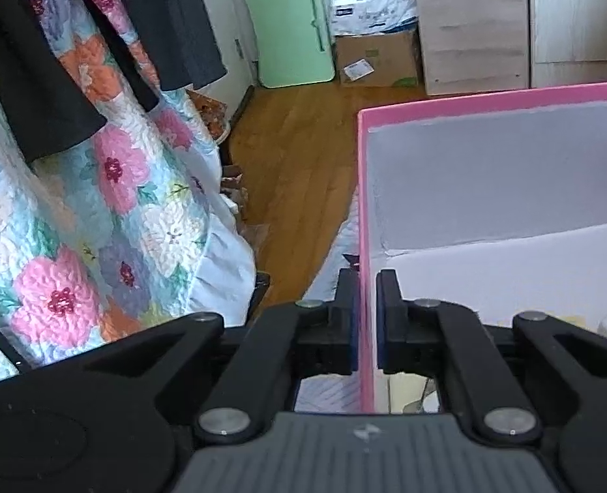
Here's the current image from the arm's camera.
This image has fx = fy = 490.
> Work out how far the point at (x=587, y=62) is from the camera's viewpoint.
about 1646 mm
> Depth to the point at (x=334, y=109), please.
about 2047 mm
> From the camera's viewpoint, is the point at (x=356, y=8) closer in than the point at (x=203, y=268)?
nope
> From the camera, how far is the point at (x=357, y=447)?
about 60 mm
